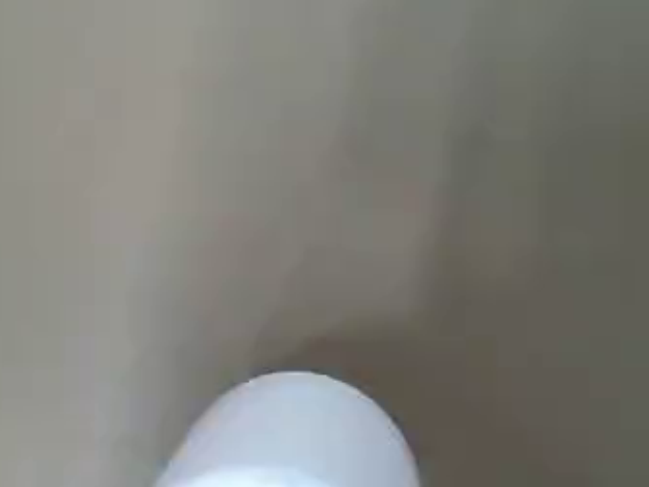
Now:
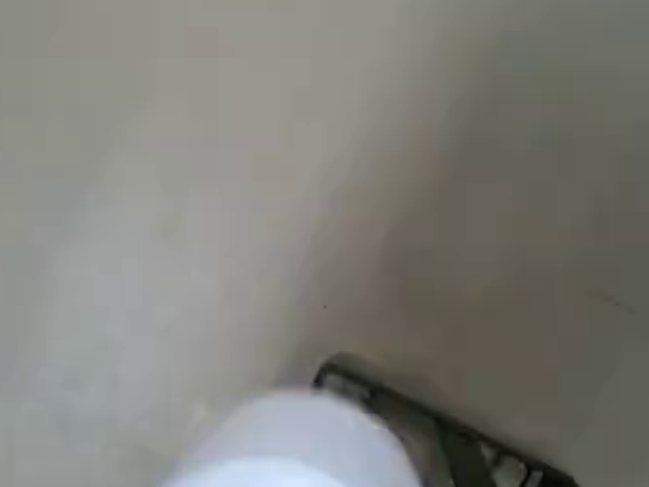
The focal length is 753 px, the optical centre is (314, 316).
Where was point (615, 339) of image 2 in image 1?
out of view
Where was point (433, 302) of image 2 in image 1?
out of view
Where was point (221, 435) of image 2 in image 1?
moved
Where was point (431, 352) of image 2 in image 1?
out of view
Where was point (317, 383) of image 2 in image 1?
out of view
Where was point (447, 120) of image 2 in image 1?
out of view
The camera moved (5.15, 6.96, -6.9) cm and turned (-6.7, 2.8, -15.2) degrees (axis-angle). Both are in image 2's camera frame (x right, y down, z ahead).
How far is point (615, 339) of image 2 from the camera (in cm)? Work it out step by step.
In image 1: out of view, so can't triangulate
Depth ~ 33.6 cm
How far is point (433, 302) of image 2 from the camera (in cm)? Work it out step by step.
In image 1: out of view, so can't triangulate
Depth ~ 33.8 cm
